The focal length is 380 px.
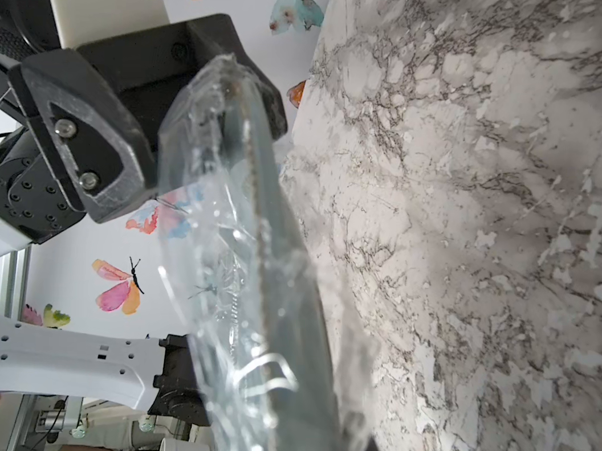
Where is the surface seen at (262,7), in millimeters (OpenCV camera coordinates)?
(-64, -345, 645)

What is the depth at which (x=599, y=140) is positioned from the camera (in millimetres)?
181

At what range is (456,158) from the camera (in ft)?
0.89

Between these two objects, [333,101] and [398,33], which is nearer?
[398,33]

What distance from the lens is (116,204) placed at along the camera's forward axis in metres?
0.14

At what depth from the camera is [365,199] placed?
0.38 m

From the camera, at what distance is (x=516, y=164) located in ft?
0.73

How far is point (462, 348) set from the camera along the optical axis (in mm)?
235

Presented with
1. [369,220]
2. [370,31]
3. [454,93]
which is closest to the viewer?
[454,93]

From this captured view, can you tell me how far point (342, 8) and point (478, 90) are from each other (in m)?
0.35

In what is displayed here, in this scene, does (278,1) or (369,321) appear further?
(278,1)

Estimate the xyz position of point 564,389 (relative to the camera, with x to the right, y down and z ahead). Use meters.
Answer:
(0.123, 0.071, 0.177)

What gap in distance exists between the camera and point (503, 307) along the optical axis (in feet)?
0.70

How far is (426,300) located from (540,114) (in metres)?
0.13

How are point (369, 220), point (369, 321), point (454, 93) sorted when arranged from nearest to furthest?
1. point (454, 93)
2. point (369, 321)
3. point (369, 220)

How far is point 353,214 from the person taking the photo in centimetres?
39.8

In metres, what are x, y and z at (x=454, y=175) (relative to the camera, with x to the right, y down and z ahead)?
(0.109, -0.034, 0.269)

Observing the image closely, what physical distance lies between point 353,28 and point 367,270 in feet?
1.00

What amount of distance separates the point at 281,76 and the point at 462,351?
22.70 inches

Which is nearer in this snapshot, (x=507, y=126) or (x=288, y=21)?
(x=507, y=126)

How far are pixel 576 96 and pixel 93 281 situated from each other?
30.63 inches

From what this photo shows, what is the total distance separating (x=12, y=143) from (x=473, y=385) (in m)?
0.31

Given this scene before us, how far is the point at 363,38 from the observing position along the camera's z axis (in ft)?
1.48
